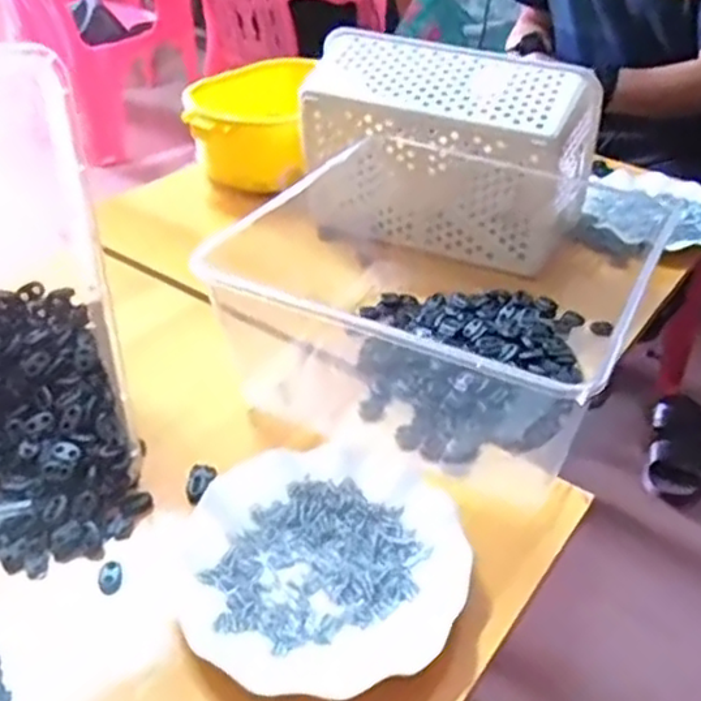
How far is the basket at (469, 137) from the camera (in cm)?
83.5
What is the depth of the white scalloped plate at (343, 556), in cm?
51.5
